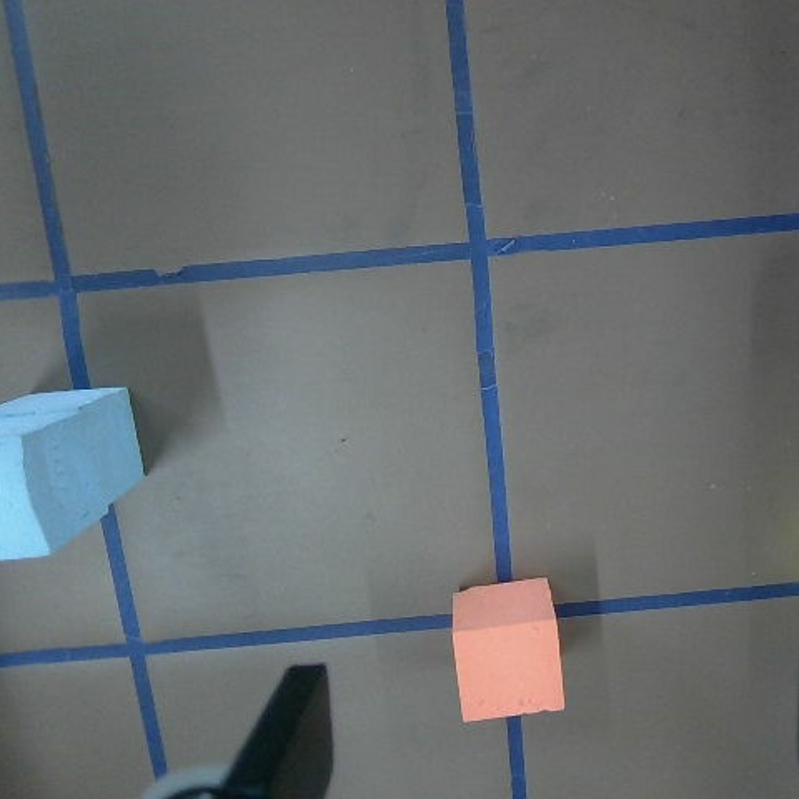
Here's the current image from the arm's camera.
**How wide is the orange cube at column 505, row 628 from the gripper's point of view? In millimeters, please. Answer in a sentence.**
The width across the orange cube at column 505, row 628 works out to 61 mm.

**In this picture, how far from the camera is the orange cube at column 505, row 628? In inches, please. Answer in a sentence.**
The estimated depth of the orange cube at column 505, row 628 from the camera is 17.5 in.

